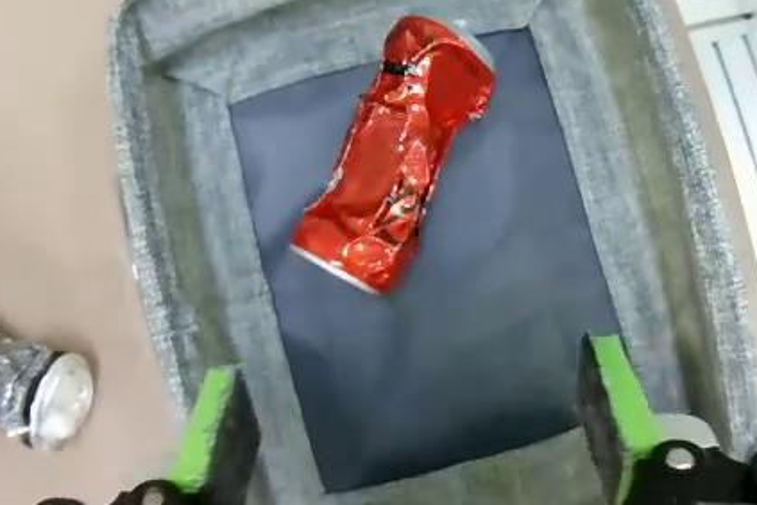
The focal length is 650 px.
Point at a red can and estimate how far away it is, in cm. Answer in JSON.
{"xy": [396, 153], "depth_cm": 27.6}
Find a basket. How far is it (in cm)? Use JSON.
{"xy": [151, 174], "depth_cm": 25.7}
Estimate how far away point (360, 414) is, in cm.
29.9
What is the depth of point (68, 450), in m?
0.314
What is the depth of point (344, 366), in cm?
30.3
